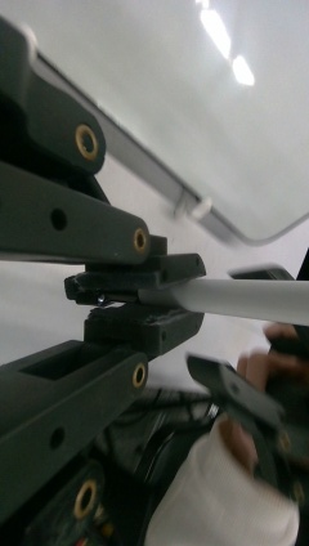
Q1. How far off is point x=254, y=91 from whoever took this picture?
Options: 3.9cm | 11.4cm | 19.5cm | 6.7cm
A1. 19.5cm

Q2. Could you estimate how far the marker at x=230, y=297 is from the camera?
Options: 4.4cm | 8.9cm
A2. 8.9cm

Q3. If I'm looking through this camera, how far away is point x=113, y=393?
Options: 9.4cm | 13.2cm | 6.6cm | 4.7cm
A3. 6.6cm

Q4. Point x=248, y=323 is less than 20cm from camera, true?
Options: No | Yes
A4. No

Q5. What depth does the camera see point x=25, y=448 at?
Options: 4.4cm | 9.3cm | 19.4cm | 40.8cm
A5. 4.4cm

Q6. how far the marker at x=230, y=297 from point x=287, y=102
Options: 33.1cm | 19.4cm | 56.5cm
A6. 19.4cm

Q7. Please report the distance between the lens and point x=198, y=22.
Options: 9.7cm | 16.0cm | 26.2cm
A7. 16.0cm

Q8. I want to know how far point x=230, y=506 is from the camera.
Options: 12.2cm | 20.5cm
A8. 20.5cm

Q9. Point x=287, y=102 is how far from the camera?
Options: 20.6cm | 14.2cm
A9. 20.6cm

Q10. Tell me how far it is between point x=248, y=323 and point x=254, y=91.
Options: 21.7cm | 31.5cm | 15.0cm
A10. 31.5cm

